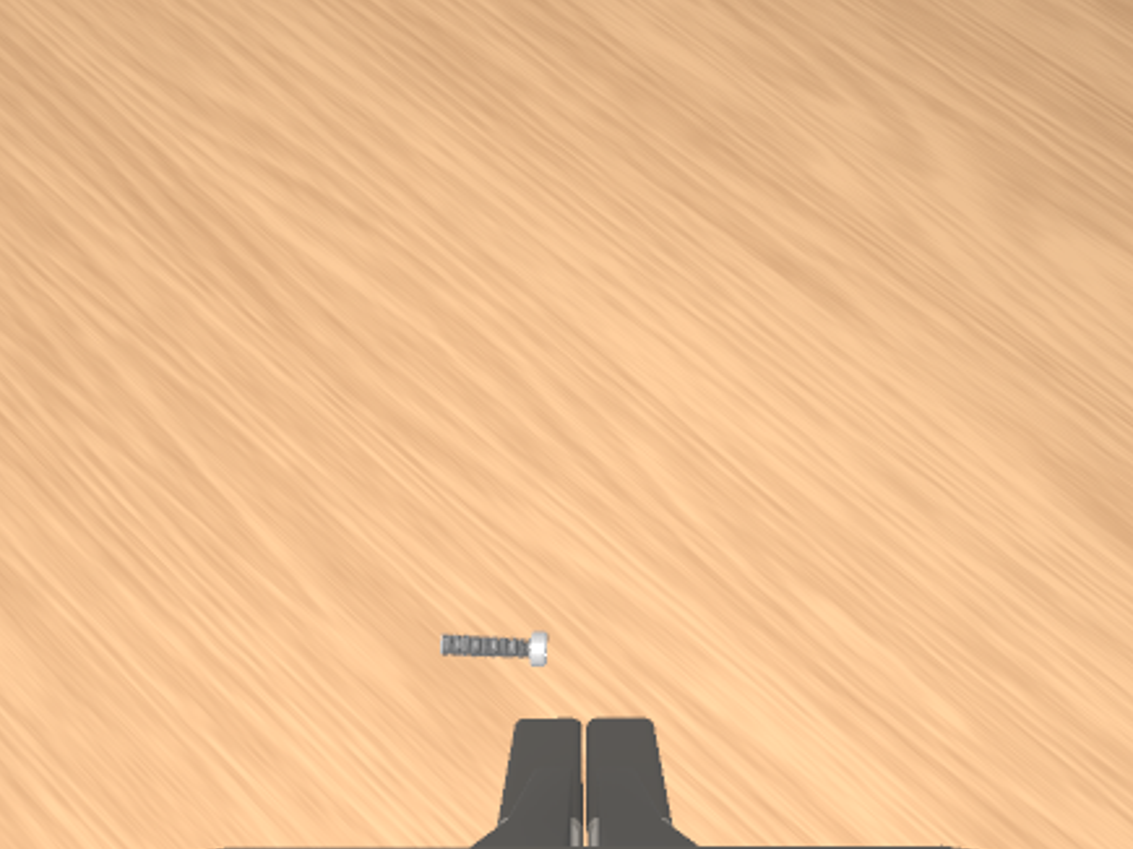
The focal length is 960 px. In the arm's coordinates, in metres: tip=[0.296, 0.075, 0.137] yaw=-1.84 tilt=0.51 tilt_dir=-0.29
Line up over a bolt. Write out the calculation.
Bolt: pixel (498, 647)
Going straight down, the gripper lands at: (576, 816)
Gap right in the picture ≈ -0.027 m
Gap up in the picture ≈ 0.057 m
Picture right, in the arm's axes = (cos(yaw), sin(yaw)) = (cos(-1.84), sin(-1.84)) = (-0.266, -0.964)
Picture up, in the arm's axes = (-sin(yaw), cos(yaw)) = (0.964, -0.266)
Move = gap right × picture right + gap up × picture up = -0.027 × (-0.266, -0.964) + 0.057 × (0.964, -0.266) = (0.062, 0.011) m
New position = tip + move = (0.296, 0.075) + (0.062, 0.011) = (0.358, 0.086) m
Length of the move = √(0.062² + 0.011²) = 0.063 m
Lined up already (within 0.02 m)? 0.063 ≥ 0.02, so no
